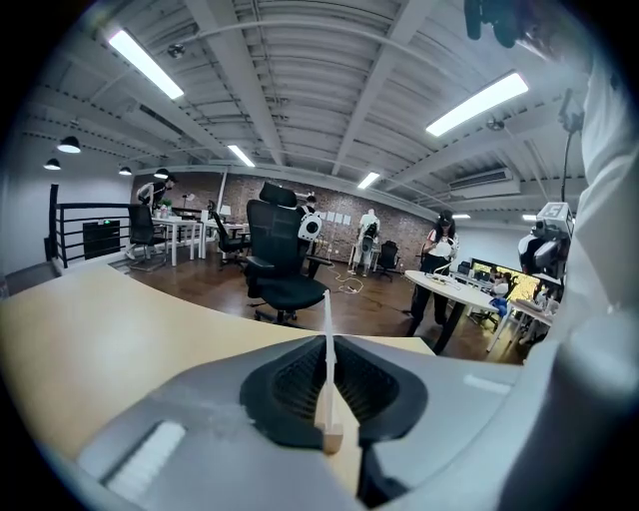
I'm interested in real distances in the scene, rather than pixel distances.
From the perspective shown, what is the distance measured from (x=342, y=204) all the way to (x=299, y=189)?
1.46 metres

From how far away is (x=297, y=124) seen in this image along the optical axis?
2.30 meters

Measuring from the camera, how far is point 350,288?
2.74 metres

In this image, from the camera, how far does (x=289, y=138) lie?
282.1cm

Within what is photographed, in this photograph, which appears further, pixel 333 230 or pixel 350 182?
pixel 333 230

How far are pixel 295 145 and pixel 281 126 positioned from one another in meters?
0.71

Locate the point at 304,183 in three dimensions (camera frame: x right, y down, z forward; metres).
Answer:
(-0.598, -2.351, 4.331)

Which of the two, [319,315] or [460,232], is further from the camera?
[460,232]

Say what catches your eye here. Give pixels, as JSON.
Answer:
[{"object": "card", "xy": [328, 350]}]

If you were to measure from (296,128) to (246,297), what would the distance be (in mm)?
3208

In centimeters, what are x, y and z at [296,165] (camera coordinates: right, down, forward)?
(-84.9, -292.2, 418.9)

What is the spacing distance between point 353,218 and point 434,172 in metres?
2.63

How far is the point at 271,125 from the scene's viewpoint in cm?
224.1

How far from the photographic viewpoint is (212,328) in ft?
0.70

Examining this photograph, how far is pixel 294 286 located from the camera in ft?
3.44

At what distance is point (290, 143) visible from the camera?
303.2cm

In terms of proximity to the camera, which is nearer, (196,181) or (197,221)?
(197,221)

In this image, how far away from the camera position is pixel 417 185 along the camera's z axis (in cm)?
352.6
